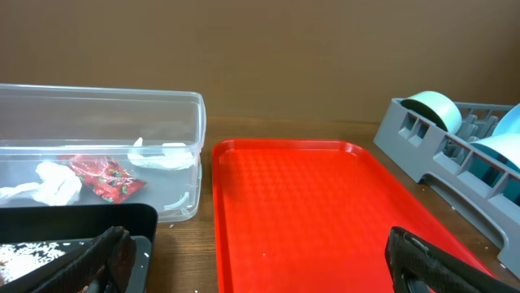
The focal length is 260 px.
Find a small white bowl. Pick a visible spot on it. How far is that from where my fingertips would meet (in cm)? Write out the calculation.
Where the fingertips would meet: pixel (257, 241), depth ~ 9.5 cm
Small white bowl: pixel (432, 105), depth ~ 46.3 cm
Forward = object depth - fingertip depth = 46.3 - 9.5 = 36.8 cm
Right of the fingertips ~ 30.6 cm
Down from the fingertips ~ -10.8 cm
Total distance = sqrt(forward**2 + right**2 + down**2) = sqrt(36.8**2 + 30.6**2 + (-10.8)**2) = 49.1 cm
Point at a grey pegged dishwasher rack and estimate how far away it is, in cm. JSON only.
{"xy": [434, 154], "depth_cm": 43.1}
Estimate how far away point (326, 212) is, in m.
0.37
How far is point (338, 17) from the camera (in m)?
0.54
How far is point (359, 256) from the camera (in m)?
0.31
